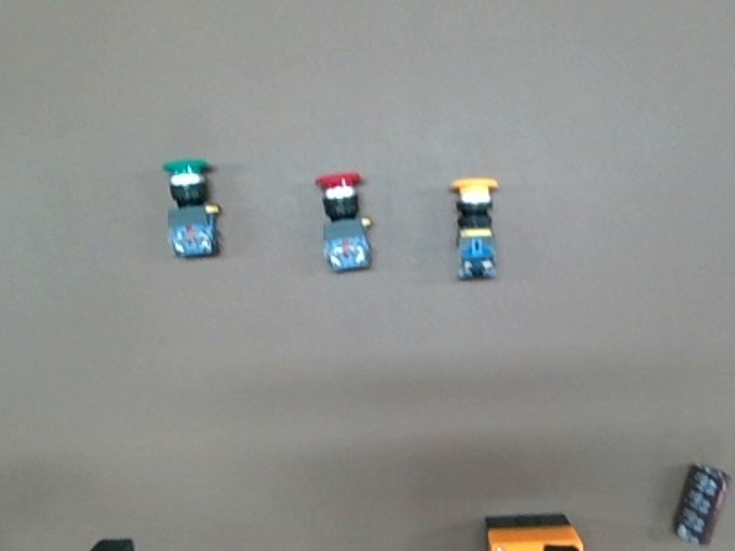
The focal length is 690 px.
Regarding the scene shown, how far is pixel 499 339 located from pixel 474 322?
26 mm

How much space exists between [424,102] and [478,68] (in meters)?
0.053

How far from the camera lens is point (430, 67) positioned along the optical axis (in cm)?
59.1

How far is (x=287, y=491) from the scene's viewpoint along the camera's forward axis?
2.004 ft

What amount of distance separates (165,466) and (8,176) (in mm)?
291

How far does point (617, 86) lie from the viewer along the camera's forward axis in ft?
1.902

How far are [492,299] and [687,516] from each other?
0.812 feet

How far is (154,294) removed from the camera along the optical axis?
61.5 cm

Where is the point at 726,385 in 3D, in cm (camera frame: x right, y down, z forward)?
(31.0, 9.5, 57.9)

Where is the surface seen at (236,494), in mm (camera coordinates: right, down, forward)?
(-117, 197, 614)

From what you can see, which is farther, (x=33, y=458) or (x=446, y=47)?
(x=33, y=458)

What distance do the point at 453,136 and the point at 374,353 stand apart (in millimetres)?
197

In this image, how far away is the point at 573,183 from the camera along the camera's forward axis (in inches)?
23.02

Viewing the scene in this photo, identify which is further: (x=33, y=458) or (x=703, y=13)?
(x=33, y=458)

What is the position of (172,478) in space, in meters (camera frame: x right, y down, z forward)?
(-0.175, 0.183, 0.618)

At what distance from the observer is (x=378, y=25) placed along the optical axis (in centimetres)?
59.3

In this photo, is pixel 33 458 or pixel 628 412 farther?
pixel 33 458

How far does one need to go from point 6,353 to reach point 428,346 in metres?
0.378

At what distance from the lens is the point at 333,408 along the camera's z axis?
60.6cm

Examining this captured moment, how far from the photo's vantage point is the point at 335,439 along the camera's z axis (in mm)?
606

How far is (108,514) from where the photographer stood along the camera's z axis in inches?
24.54
